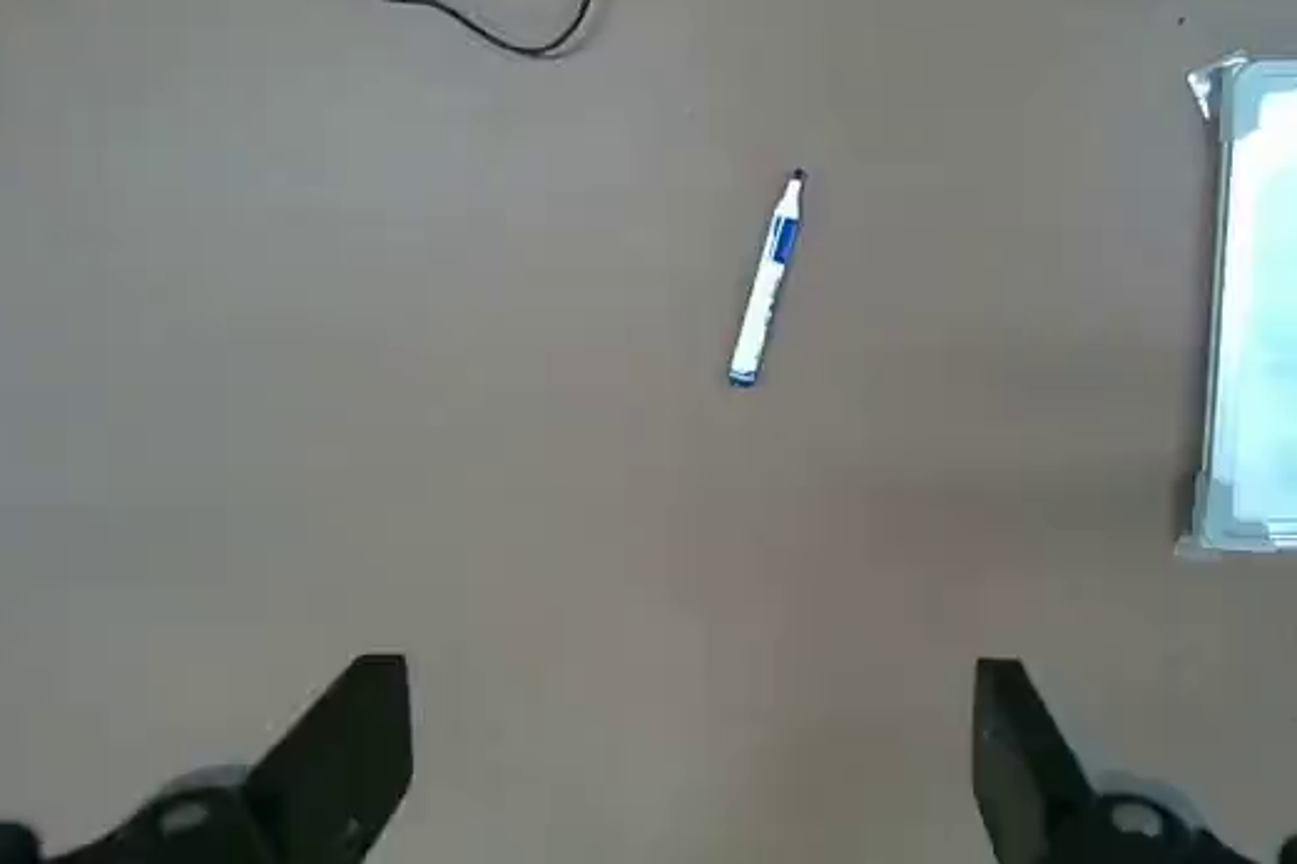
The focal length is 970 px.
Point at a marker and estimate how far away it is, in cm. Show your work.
Position in the image: (765, 282)
Edge pixels: (740, 384), (799, 170)
Span in the image = √((799 - 740)² + (384 - 170)²) = 222 px
True span ≈ 13.6 cm
Distance from the camera = focal length × true span / span in the image = 970 × 13.6 / 222 = 59.4 cm
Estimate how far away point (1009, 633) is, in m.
0.62
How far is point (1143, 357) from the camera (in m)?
0.60
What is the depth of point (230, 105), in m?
0.60
